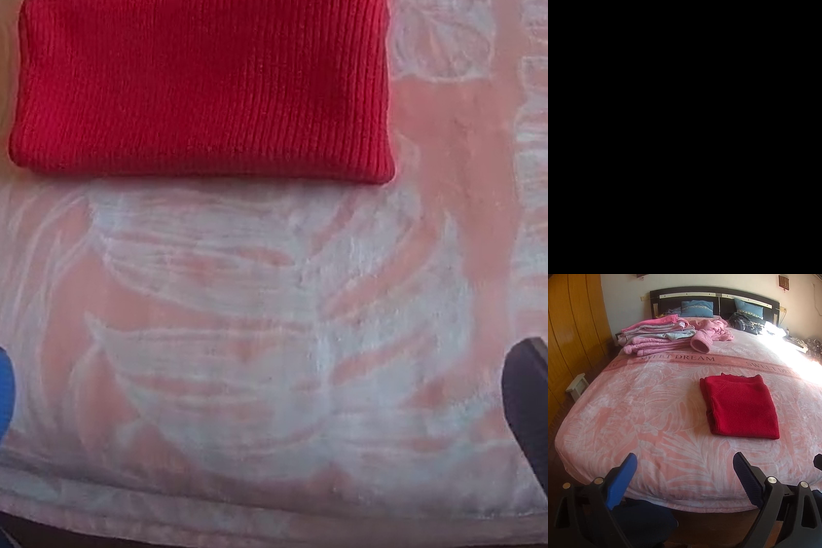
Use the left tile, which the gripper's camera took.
[request] quick q: the spot at x=426, y=453 farther from cam than the red knitted sweater at x=217, y=39? Return a boolean.
[reply] False
[request] Find the depth of the spot at x=389, y=124.
[reply] 32.0 cm.
[request] Which one is less deep in the scene, the spot at x=322, y=399 or the spot at x=26, y=136?
[reply] The spot at x=322, y=399.
[request] how far away is the spot at x=233, y=249 from the camera in this shot
[reply] 30.7 cm.
[request] distance camera the spot at x=134, y=514
[reply] 32.1 cm.
[request] distance camera the spot at x=107, y=413
[reply] 28.8 cm.
